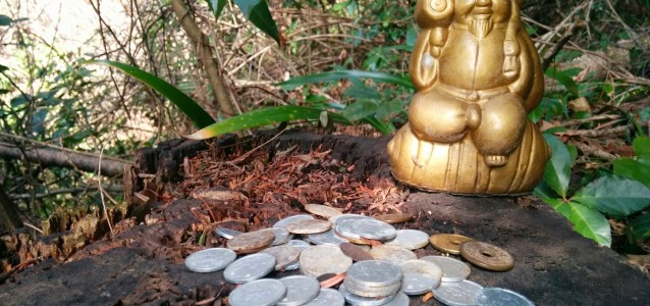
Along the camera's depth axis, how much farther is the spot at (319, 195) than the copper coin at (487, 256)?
0.066 meters.
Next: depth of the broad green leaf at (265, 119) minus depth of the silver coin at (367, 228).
0.086 meters.
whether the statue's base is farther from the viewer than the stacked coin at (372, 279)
Yes.
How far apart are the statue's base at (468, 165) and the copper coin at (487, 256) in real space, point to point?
0.059 meters.
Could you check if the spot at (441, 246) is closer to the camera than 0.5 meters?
Yes.
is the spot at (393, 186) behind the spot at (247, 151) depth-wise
No.
